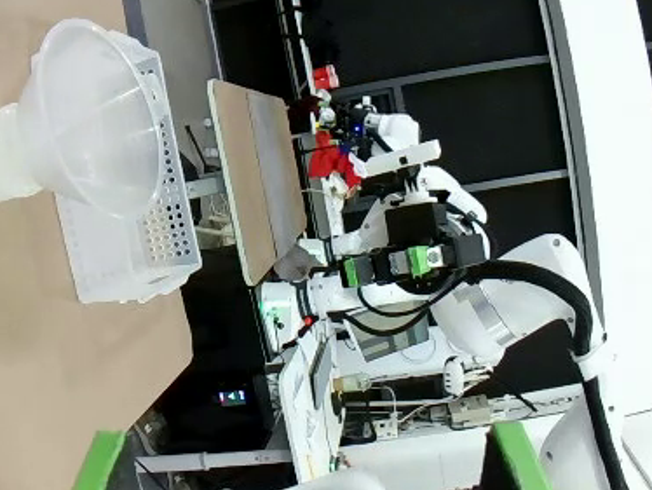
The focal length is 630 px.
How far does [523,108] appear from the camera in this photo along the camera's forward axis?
4.54m

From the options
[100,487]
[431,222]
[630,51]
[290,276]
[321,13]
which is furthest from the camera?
[321,13]

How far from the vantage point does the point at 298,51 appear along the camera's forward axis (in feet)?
13.78

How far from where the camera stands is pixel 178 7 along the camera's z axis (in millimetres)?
4146

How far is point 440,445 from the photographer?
4.54 meters

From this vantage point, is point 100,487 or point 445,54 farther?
point 445,54

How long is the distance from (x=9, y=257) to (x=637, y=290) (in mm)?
4747

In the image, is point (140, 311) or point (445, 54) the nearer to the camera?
point (140, 311)

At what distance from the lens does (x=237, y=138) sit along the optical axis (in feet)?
6.29

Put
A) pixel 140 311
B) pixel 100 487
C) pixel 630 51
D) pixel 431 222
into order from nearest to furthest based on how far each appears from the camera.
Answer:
1. pixel 100 487
2. pixel 431 222
3. pixel 140 311
4. pixel 630 51

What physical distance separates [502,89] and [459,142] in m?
0.53

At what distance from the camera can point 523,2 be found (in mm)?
4353

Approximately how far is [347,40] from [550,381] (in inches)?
123.50

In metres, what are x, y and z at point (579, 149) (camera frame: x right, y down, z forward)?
(1.891, -0.725, 4.412)

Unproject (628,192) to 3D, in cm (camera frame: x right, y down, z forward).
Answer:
(223.8, -40.2, 429.3)

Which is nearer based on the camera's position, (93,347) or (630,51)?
(93,347)

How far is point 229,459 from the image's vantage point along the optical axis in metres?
1.99

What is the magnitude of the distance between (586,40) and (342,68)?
1846mm

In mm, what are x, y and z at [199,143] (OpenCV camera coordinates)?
(-842, -679, 4118)

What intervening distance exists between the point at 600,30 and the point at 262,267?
344.9cm

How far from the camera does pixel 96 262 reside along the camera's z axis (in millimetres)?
613

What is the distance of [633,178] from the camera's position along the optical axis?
4262mm

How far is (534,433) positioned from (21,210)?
4563mm
